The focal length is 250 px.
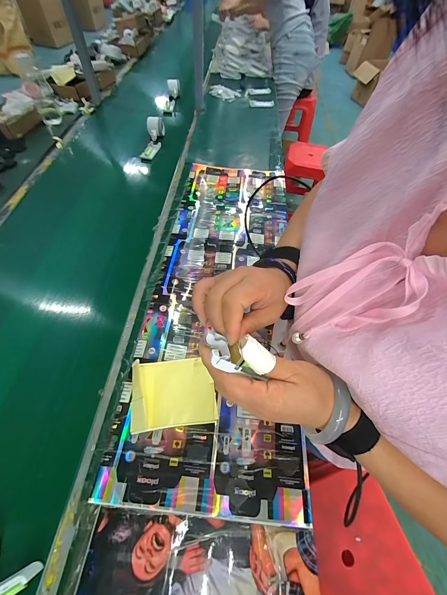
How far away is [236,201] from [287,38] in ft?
3.243

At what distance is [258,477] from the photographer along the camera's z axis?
15.30 inches

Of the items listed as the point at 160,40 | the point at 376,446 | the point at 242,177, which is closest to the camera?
the point at 376,446

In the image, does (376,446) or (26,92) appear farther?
(26,92)

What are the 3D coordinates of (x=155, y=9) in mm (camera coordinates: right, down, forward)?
(-446, -1903, 1657)

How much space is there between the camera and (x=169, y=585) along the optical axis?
32.1cm

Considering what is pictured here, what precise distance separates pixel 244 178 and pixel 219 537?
85.0cm

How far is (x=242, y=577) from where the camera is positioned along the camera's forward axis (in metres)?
0.329

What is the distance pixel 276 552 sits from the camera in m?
0.345

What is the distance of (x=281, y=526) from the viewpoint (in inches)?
14.11

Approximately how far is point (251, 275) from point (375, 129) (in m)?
0.154

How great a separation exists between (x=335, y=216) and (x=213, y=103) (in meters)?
1.099

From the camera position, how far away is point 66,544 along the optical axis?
0.336m

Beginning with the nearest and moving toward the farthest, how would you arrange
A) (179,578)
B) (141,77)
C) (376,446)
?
(376,446) → (179,578) → (141,77)

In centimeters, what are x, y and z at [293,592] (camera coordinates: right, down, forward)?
(9.0, 38.1, 32.5)

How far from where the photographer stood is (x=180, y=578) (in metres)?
0.325

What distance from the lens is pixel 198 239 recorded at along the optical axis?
0.654 m

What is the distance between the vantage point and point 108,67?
1149 millimetres

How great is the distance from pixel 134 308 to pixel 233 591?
462 mm

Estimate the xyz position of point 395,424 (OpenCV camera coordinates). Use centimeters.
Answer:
(11.8, 8.8, 17.3)

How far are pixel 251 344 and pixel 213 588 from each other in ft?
1.154

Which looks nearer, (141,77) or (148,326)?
(148,326)

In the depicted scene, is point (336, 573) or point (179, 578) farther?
point (336, 573)
